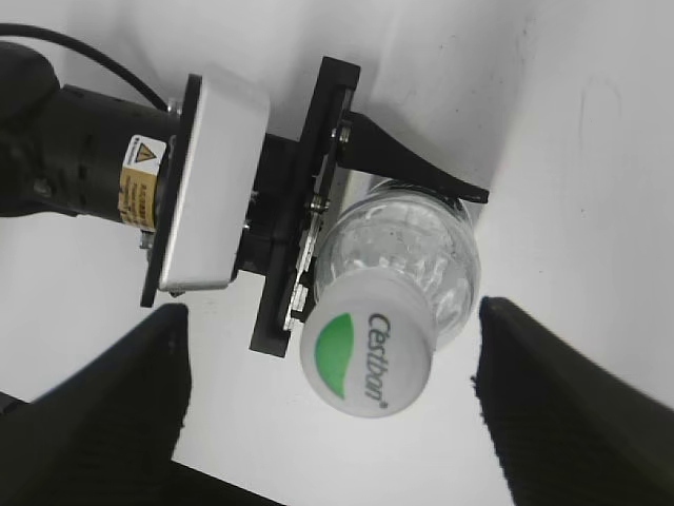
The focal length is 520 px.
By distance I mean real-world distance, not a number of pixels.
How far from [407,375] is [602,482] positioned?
0.058 metres

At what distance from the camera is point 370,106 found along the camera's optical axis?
0.283 m

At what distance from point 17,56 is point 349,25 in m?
0.156

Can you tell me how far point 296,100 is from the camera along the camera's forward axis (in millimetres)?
291

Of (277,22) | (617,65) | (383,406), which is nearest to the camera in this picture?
(383,406)

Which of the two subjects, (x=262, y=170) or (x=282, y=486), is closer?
(x=262, y=170)

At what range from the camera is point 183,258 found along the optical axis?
0.562 ft

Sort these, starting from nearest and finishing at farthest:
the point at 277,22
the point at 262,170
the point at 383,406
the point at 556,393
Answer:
the point at 556,393
the point at 383,406
the point at 262,170
the point at 277,22

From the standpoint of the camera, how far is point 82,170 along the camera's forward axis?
229mm

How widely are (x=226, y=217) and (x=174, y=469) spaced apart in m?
0.281

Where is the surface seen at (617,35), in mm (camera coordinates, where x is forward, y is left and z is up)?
(248, -132, 94)

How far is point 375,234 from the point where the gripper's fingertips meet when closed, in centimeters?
5.6

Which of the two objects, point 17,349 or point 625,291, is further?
point 17,349

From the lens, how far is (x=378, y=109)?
282mm

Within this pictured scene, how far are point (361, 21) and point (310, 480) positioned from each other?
0.949 feet

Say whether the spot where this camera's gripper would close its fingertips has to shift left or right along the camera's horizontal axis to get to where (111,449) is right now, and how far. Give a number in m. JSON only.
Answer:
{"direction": "left", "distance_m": 0.035}

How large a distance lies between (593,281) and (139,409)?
0.825ft

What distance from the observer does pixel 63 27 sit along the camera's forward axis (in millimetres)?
313

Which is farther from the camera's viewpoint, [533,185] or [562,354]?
[533,185]

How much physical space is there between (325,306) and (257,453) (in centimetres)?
26.6

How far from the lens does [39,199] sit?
242mm

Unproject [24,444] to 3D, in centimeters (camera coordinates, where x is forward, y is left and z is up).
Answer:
(6.8, 4.1, -2.8)

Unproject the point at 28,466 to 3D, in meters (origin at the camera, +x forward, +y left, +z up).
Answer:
(0.062, 0.037, -0.028)

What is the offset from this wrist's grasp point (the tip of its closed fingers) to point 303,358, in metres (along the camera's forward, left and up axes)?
(0.009, 0.008, -0.006)

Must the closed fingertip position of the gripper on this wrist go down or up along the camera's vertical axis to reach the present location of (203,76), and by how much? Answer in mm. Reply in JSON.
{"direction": "up", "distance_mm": 75}

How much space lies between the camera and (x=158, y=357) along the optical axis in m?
0.100

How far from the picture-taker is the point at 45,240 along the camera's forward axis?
35.2cm
